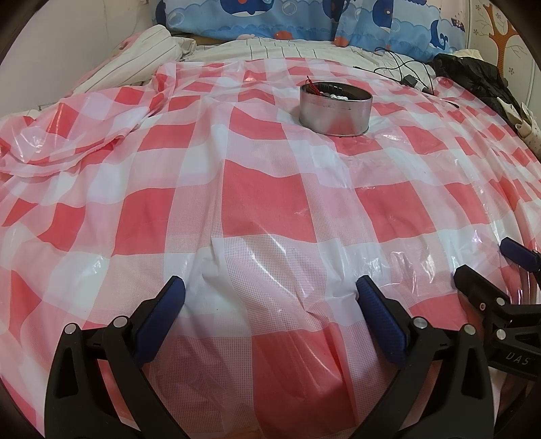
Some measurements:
> Depth of the round metal tin @ [335, 110] from the viewer, in mm?
Approx. 210 millimetres.
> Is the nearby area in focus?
Yes, the nearby area looks sharp and clear.
> Does point [279, 81] lie farther from the camera than point [362, 147]? (yes/no)
Yes.
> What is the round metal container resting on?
The plastic sheet
> Can you tell me whether the red-and-white checked plastic sheet @ [270, 202] or point [176, 149] is closer to the camera?
The red-and-white checked plastic sheet @ [270, 202].
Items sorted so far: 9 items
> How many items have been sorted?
So far, 9 items have been sorted.
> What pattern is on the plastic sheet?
Checked
